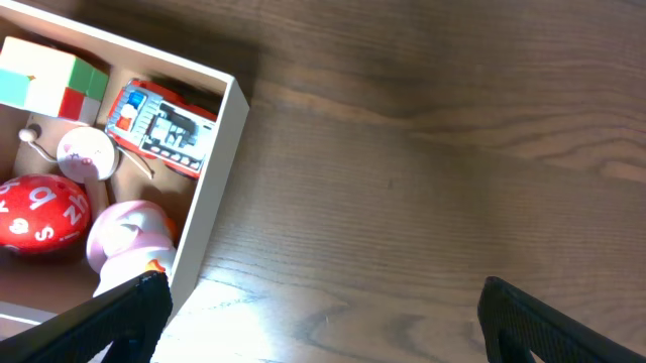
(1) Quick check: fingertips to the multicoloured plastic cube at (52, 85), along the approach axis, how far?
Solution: Around 0.178 m forward.
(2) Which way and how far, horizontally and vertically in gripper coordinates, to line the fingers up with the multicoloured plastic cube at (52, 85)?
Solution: It's 0.202 m left and 0.035 m up.
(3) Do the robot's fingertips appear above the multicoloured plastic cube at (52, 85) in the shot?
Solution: No.
